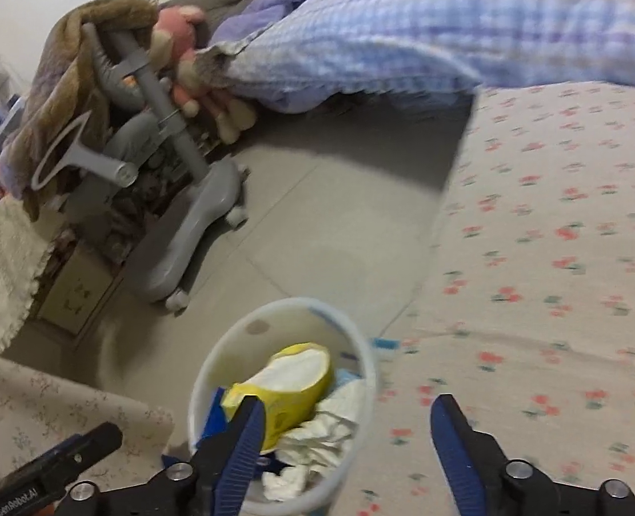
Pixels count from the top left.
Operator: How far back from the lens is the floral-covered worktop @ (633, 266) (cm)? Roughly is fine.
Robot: The camera's distance to the floral-covered worktop @ (633, 266) comes out to 15 cm.
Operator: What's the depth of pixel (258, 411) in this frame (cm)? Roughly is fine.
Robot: The camera's distance to pixel (258, 411) comes out to 10 cm.
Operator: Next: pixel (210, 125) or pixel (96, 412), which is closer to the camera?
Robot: Between pixel (96, 412) and pixel (210, 125), the nearer to the camera turns out to be pixel (96, 412).
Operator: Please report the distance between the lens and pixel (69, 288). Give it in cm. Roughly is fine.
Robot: Measured from the camera, pixel (69, 288) is 135 cm away.
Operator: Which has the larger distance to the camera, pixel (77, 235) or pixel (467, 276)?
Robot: Comparing pixel (77, 235) with pixel (467, 276), the object at greater depth is pixel (77, 235).
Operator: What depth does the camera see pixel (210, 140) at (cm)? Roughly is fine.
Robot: The depth of pixel (210, 140) is 158 cm.
